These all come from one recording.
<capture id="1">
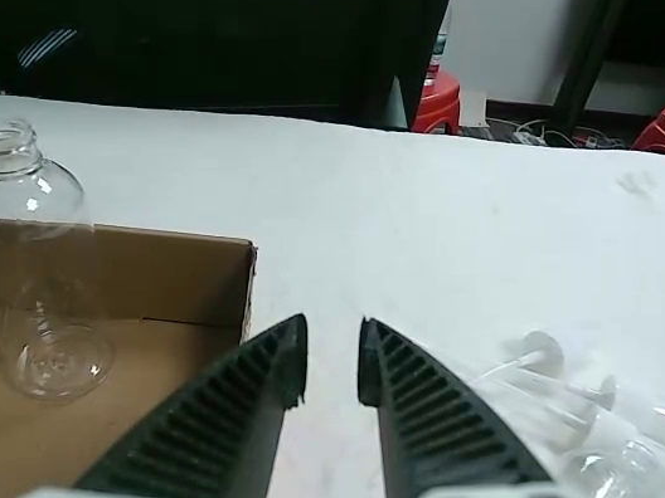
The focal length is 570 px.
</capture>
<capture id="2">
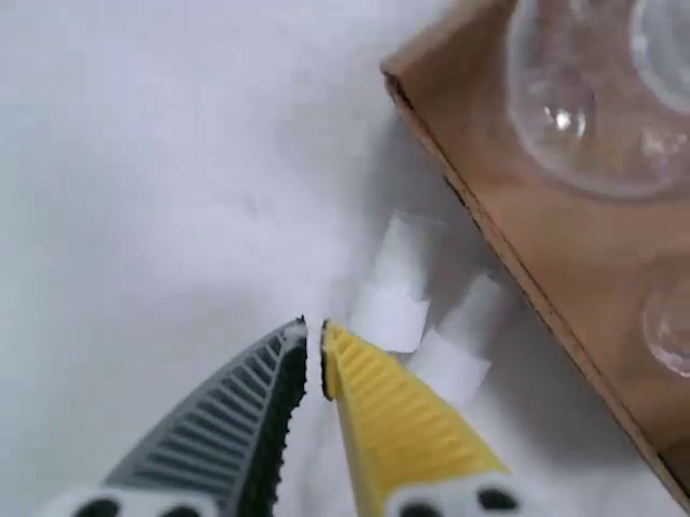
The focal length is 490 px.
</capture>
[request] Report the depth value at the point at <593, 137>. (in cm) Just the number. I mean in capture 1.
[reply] 175.2
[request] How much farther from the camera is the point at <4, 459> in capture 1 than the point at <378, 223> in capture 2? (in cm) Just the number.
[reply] 7.5
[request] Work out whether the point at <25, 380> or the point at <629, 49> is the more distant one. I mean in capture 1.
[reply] point at <629, 49>
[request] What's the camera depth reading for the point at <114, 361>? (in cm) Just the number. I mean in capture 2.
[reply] 20.0
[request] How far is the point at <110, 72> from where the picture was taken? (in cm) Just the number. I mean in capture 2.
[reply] 17.6
